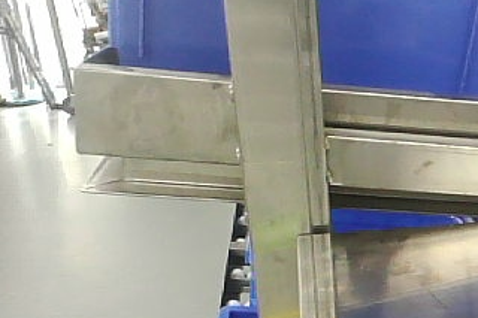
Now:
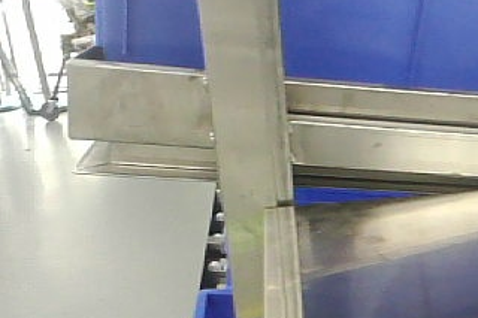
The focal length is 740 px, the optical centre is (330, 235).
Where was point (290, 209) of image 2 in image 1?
[326, 237]
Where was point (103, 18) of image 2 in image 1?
[117, 18]
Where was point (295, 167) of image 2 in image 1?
[332, 188]
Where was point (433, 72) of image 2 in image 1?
out of view
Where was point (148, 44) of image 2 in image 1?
[168, 46]
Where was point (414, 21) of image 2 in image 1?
[467, 20]
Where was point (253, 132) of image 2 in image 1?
[285, 149]
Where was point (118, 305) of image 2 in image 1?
[138, 309]
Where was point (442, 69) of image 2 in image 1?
out of view
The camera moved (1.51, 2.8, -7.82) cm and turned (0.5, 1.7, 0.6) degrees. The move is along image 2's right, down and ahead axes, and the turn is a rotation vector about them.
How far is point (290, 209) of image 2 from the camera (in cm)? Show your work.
Same point in image 1: (326, 237)
Lens distortion: small
Without the rotation = (326, 237) rotated by (-0.5, -1.7, -0.6) degrees = (304, 244)
Parallax in y = 244 - 209 = 35 px
Pixels from centre = 244 - 235 = 9 px
Depth = (focal length * move down - pixels from centre * move ahead) / parallax = (740 * 2.8 - 9 * (-7.82)) / 35 = (2072 - (-70.38)) / 35 = 2142.38 / 35 = 61.2 cm
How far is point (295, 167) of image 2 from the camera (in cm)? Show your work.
Same point in image 1: (332, 188)
Lens distortion: small
Without the rotation = (332, 188) rotated by (-0.5, -1.7, -0.6) degrees = (310, 195)
Parallax in y = 195 - 167 = 28 px
Pixels from centre = 195 - 235 = -40 px
Depth = (focal length * move down - pixels from centre * move ahead) / parallax = (740 * 2.8 - (-40) * (-7.82)) / 28 = (2072 - 312.8) / 28 = 1759.2 / 28 = 62.8 cm
